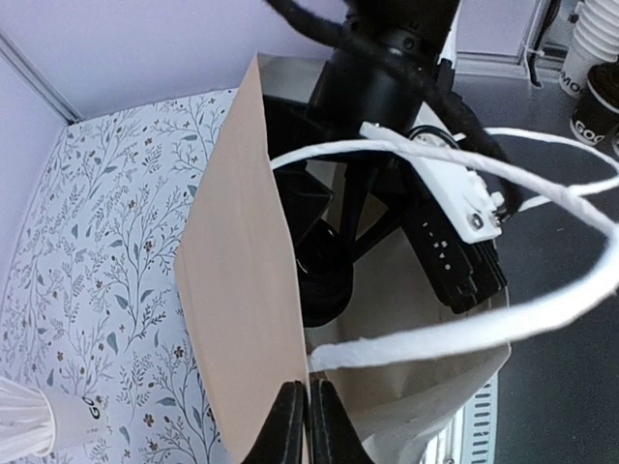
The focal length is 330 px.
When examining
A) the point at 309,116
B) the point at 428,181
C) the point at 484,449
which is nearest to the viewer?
the point at 428,181

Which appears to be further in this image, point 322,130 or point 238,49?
point 238,49

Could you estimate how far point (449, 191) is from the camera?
124mm

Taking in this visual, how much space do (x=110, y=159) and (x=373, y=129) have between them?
565 millimetres

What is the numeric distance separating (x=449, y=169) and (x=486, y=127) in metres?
0.38

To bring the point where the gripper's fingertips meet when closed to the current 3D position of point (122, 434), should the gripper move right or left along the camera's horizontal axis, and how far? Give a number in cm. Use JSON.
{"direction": "left", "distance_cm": 24.8}

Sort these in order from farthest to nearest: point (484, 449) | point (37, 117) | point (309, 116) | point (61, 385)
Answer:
point (37, 117) → point (61, 385) → point (484, 449) → point (309, 116)

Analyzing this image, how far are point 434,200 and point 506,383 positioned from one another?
0.30 metres

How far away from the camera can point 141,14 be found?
0.44 metres

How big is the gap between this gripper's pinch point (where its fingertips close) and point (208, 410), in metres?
0.32

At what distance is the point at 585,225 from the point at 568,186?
6.3cm

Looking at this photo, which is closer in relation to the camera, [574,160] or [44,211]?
[574,160]

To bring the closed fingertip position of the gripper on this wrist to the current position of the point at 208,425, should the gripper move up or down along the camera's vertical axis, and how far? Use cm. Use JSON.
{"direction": "down", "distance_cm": 18.2}

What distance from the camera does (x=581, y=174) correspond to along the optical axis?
1.206 feet

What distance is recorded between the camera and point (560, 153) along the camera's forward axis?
387 millimetres

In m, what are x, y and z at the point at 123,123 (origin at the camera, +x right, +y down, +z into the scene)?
(-0.370, -0.210, 0.573)

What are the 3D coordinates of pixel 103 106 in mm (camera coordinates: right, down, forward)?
(-489, -290, 656)

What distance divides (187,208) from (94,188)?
22.6 cm

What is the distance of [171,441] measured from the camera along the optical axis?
32.5 cm

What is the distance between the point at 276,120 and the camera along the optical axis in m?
0.16

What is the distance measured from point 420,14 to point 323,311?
0.616ft

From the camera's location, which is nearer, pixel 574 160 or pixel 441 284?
pixel 441 284

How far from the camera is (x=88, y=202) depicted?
504 mm

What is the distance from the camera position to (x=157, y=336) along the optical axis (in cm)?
38.4

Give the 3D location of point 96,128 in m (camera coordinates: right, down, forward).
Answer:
(-0.455, -0.214, 0.592)

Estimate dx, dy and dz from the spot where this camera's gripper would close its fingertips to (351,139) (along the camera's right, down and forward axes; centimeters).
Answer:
(2.0, -9.2, 5.4)

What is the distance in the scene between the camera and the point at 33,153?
564 millimetres
